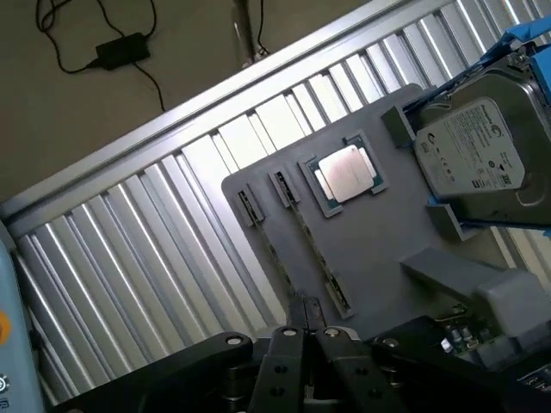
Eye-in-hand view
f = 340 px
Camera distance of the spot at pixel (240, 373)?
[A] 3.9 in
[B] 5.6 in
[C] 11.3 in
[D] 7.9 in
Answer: [A]
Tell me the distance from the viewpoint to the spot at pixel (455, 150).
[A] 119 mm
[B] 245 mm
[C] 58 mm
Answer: [B]
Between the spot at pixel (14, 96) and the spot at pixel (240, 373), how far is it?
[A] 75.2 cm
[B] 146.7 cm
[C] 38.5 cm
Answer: [B]
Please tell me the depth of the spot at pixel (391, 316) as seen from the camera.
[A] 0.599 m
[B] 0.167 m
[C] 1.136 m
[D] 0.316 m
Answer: [D]
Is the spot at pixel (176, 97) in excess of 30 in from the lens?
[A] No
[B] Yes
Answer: [B]
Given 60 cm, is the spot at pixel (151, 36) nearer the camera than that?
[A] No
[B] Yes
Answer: [A]
